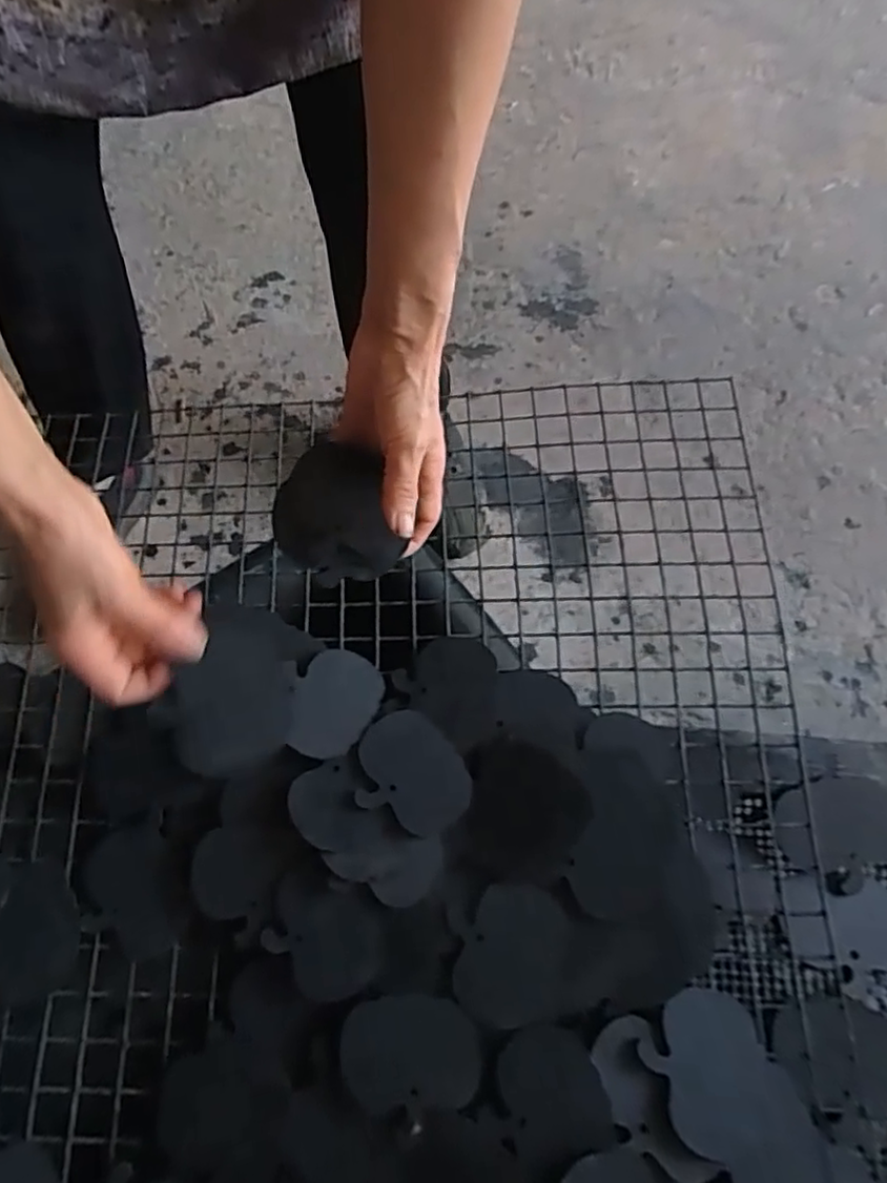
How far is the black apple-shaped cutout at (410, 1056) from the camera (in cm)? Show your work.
Endpoints: (339, 1056), (481, 1056)
True size ≈ 8.2 cm
Size in pixels = 481 − 339 = 142 px
Focal length ≈ 690 px
Depth = focal length × true size / size in pixels = 690 × 8.2 / 142 = 39.8 cm
